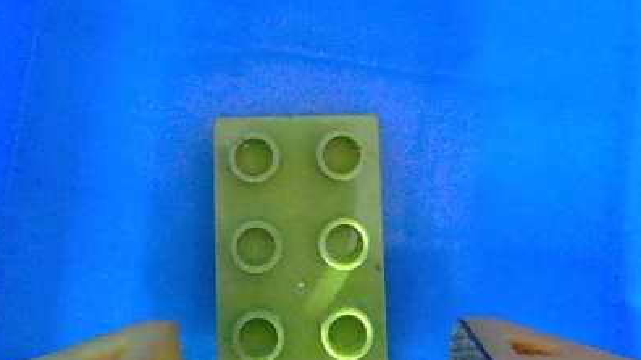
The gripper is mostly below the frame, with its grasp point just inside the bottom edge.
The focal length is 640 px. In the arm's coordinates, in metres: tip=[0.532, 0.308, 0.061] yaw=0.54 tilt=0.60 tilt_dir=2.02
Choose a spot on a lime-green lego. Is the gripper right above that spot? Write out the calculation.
Lime-green lego: pixel (299, 283)
Spot straight below the gripper: (309, 327)
Gap right in the image ≈ -0.001 m
Gap up in the image ≈ 0.008 m
Image right, in the arm's axes = (cos(yaw), sin(yaw)) = (cos(0.54), sin(0.54)) = (0.858, 0.514)
Image up, in the arm's axes = (-sin(yaw), cos(yaw)) = (-0.514, 0.858)
Move = gap right × image right + gap up × image up = -0.001 × (0.858, 0.514) + 0.008 × (-0.514, 0.858) = (-0.005, 0.006) m
Target = tip + move = (0.532, 0.308) + (-0.005, 0.006) = (0.527, 0.314) m
Length of the move = √((-0.005)² + 0.006²) = 0.008 m
Lined up (within 0.02 m)? 0.008 < 0.02, so yes
